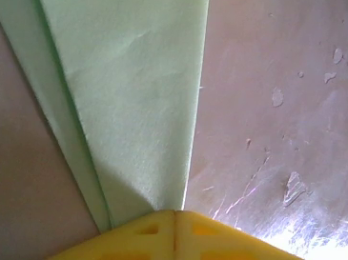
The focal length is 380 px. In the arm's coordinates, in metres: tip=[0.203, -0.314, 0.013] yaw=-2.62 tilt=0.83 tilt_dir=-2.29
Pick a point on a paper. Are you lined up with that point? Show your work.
Paper: at (129, 5)
Spot straight below the gripper: (165, 226)
Offset right in the image ~ -0.011 m
Offset up in the image ~ 0.055 m
Image right, in the arm's axes = (cos(yaw), sin(yaw)) = (cos(-2.62), sin(-2.62)) = (-0.867, -0.498)
Image up, in the arm's axes = (-sin(yaw), cos(yaw)) = (0.498, -0.867)
Move = offset right * image right + offset up * image up = -0.011 * (-0.867, -0.498) + 0.055 * (0.498, -0.867) = (0.037, -0.042) m
New position = tip + move = (0.203, -0.314) + (0.037, -0.042) = (0.240, -0.356) m
Distance to move = sqrt(0.037**2 + (-0.042)**2) = 0.056 m
Lined up (within 0.02 m)? 0.056 >= 0.02, so no
